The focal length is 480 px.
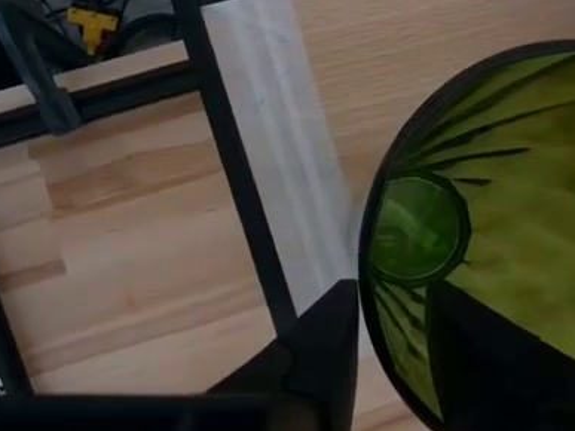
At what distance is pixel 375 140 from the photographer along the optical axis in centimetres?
24.6

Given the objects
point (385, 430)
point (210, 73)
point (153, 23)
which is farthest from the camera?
point (153, 23)

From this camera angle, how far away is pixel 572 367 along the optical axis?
2.37 inches

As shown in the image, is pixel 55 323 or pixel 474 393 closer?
pixel 474 393

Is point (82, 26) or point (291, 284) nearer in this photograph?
point (291, 284)

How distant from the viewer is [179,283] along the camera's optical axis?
402mm

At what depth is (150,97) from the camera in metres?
0.391

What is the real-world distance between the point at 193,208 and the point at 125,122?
0.281ft

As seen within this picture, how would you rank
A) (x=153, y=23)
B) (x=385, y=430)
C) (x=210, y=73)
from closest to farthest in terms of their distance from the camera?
(x=210, y=73)
(x=385, y=430)
(x=153, y=23)

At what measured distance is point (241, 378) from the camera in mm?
64

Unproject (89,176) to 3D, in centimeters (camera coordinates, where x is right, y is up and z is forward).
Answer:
(-15.3, 3.1, 40.2)

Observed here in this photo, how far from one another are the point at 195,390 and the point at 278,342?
357 mm

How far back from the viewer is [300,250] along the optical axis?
0.249m

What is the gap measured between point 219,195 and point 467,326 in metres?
0.336

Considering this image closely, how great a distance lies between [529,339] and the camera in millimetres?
69

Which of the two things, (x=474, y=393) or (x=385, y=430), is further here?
(x=385, y=430)

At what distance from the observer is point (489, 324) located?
75mm

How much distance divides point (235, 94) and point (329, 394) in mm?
207

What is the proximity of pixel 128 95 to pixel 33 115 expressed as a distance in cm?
7.1

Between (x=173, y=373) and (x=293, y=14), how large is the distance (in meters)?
0.293

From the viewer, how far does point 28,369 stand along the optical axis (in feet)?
1.335

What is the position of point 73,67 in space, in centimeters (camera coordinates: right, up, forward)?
(-17.1, 12.0, 41.6)

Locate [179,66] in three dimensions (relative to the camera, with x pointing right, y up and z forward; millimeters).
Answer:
(-82, 115, 386)
